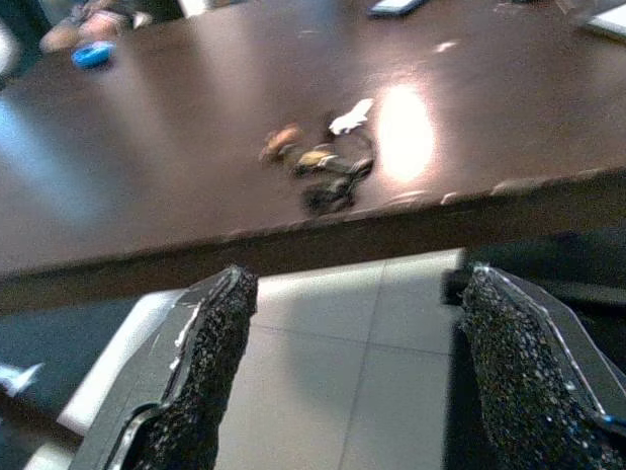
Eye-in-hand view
(1) I'd like the distance from the camera to pixel 573,420.
Solution: I'd say 6.5cm.
(2) Find the distance between pixel 592,37 and the camera.
Solution: The depth is 37.5cm.
(3) Kindly provide the distance between pixel 239,202 and pixel 198,413.
Solution: That's roughly 25.3cm.
(4) Depth reading at pixel 64,264?
Solution: Around 32.0cm.
(5) Of pixel 198,413 and pixel 384,377, which sits deeper in the scene?
Solution: Pixel 384,377.
(6) How far is pixel 239,202 from where the picture was taken?
Solution: 31.8cm from the camera.
